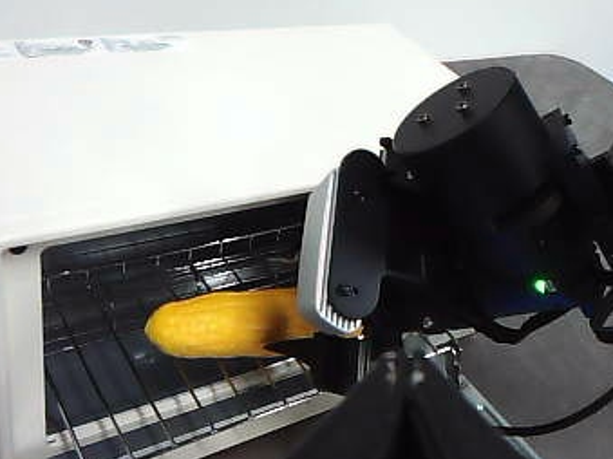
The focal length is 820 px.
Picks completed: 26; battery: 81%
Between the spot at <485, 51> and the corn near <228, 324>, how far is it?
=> 867 mm
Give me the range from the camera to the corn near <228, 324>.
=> 427 mm
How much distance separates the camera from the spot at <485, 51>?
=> 1179 mm
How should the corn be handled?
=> Grip it gently but firmly and keep it level so it clears the oven's edges.
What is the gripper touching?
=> It appears to be gripping one end of the yellow corn.
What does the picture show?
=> A black robotic gripper reaches into a white toaster oven where a yellow ear of corn sits over the wire rack.
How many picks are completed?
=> 26 picks
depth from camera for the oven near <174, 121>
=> 484 mm
